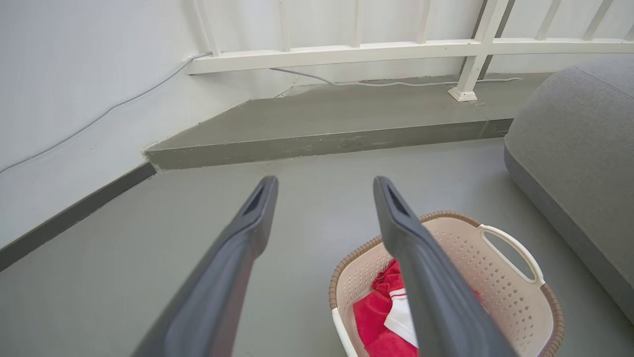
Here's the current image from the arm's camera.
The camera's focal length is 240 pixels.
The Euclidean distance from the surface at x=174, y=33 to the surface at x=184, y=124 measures 25 cm.
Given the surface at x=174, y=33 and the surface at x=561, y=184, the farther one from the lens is the surface at x=174, y=33.
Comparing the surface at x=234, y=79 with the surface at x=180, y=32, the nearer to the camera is the surface at x=180, y=32.
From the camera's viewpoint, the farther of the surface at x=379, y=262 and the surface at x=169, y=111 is the surface at x=169, y=111.
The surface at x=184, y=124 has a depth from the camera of 73 cm.
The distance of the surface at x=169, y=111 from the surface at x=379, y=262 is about 66 cm.
